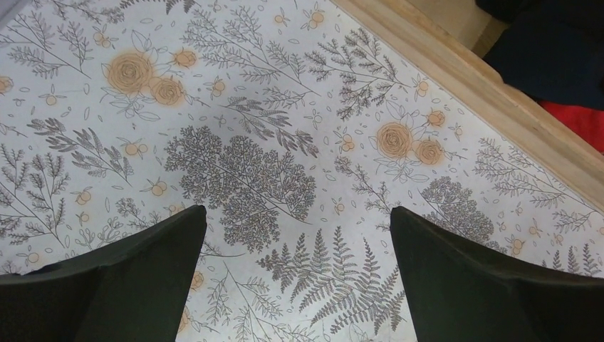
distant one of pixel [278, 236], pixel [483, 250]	Pixel [278, 236].
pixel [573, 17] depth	267 millimeters.
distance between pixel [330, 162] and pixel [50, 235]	273 millimeters.
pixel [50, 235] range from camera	281 millimeters.
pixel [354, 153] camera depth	321 millimeters.
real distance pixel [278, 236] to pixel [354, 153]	115 millimeters.
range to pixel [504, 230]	332 millimeters.
